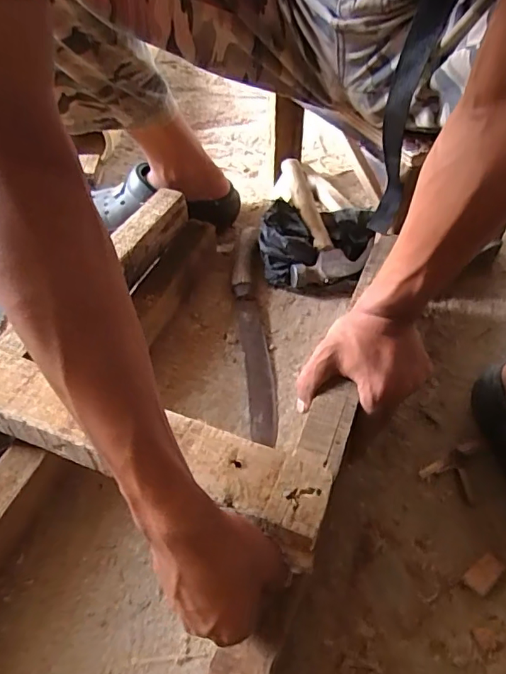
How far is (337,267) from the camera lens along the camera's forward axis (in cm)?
68.2

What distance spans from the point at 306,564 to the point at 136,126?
531 mm

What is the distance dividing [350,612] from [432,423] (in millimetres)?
220

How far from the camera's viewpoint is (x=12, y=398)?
429mm

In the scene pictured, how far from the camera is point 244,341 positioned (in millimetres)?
633

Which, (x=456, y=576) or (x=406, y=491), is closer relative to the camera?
(x=456, y=576)

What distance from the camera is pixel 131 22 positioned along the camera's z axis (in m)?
0.484

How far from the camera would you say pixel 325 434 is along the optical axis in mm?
414

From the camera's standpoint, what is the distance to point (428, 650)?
1.395ft

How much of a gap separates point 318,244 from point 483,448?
13.29 inches

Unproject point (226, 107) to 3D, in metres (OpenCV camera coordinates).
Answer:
(-0.060, -0.525, 1.147)

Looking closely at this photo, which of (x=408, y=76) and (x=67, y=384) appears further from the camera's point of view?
(x=408, y=76)

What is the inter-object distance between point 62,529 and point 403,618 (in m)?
0.328

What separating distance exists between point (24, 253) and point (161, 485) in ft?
0.494

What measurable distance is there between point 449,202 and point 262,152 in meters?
0.689

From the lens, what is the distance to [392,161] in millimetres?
521

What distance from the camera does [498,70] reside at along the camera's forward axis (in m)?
0.259

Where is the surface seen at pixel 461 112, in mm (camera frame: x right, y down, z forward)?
(121, -130, 292)

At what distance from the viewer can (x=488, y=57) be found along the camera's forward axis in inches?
10.28

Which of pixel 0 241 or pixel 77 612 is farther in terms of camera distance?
pixel 77 612

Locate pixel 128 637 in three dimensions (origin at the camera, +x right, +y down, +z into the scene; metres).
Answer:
(-0.108, 0.260, 0.435)

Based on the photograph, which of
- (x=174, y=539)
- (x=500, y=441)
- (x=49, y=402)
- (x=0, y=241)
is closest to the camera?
(x=0, y=241)

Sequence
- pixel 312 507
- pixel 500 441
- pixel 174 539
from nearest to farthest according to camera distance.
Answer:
pixel 174 539 < pixel 312 507 < pixel 500 441
